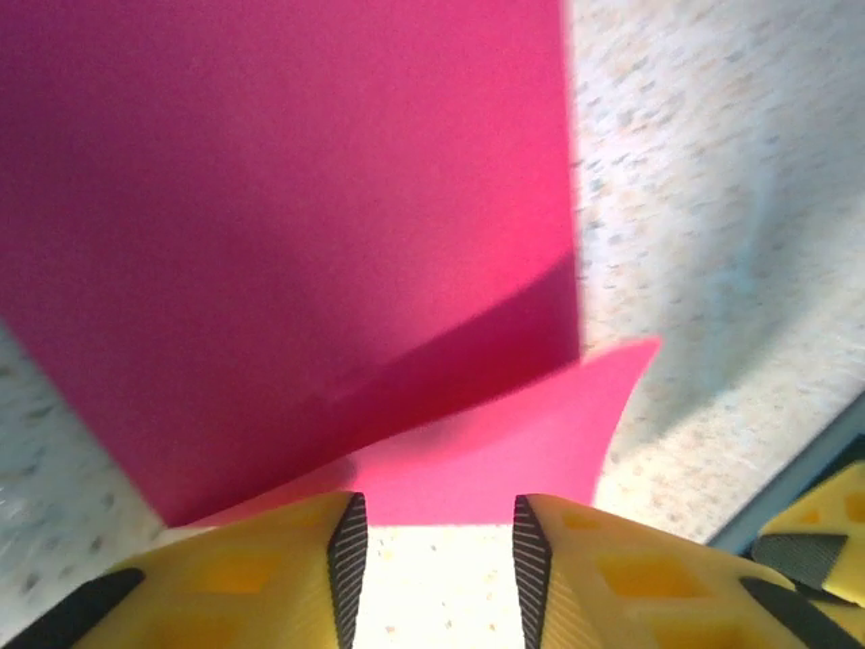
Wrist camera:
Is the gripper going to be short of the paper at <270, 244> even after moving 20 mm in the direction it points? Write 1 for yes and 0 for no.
0

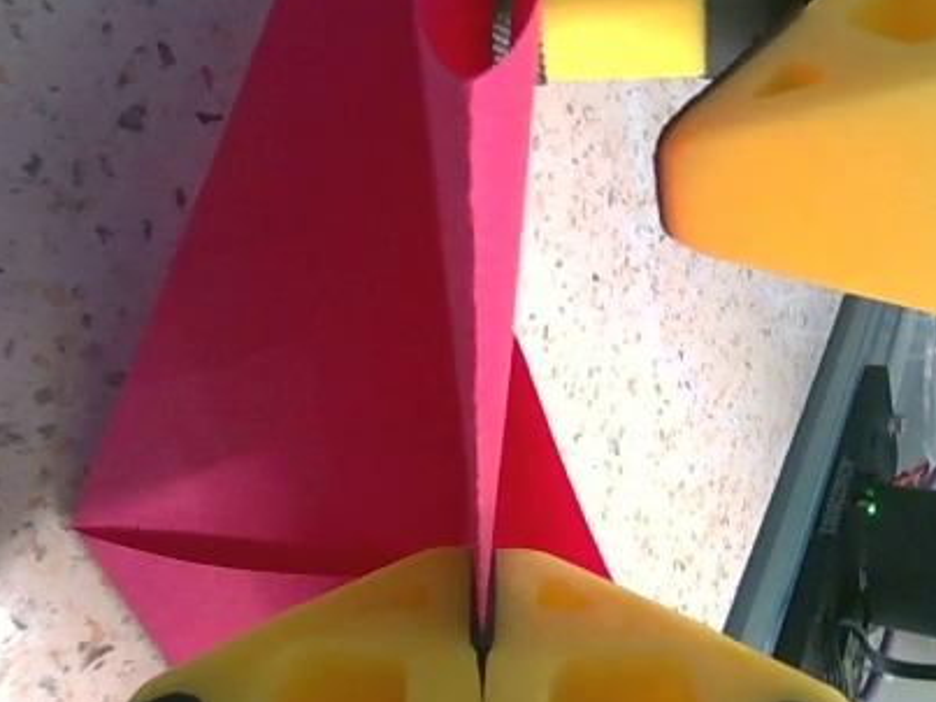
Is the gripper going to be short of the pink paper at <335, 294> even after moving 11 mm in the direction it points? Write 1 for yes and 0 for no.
1

